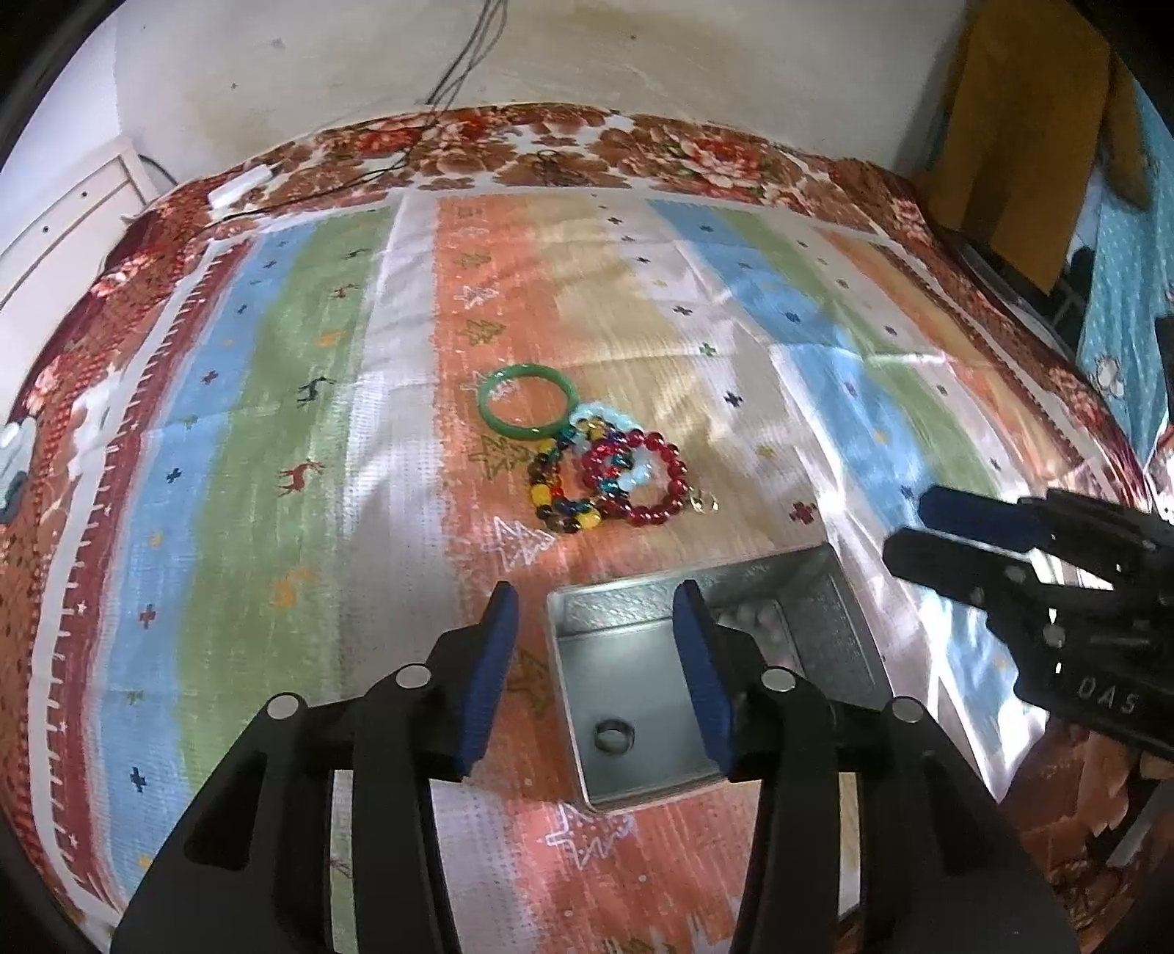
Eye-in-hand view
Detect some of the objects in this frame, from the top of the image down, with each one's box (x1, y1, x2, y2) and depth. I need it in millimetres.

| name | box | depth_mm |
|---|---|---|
| light blue bracelet | [569, 401, 654, 492] | 290 |
| red bead bracelet | [580, 429, 690, 527] | 289 |
| gray metal tray | [547, 543, 892, 812] | 223 |
| dark ring | [593, 718, 635, 755] | 201 |

